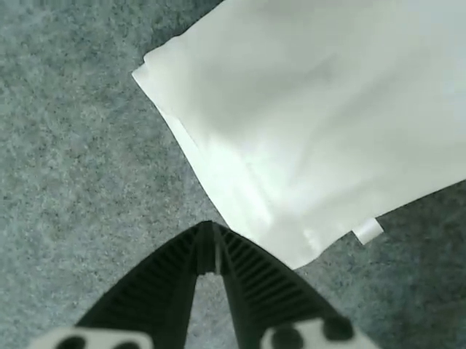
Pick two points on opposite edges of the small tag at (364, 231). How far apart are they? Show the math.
True span ≈ 1.5 cm
Edge pixels: (357, 237), (378, 223)
Span in the image = √((378 − 357)² + (237 − 223)²) = 25 px
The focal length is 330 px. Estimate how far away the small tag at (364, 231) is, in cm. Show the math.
Depth = focal length × true span / span in the image = 330 × 1.5 / 25 = 19.8 cm
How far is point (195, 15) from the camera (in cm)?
15.7
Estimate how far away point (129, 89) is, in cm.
17.0
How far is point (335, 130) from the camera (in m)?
0.174
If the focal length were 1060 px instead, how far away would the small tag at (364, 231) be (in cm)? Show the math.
Depth = focal length × true span / span in the image = 1060 × 1.5 / 25 = 63.6 cm
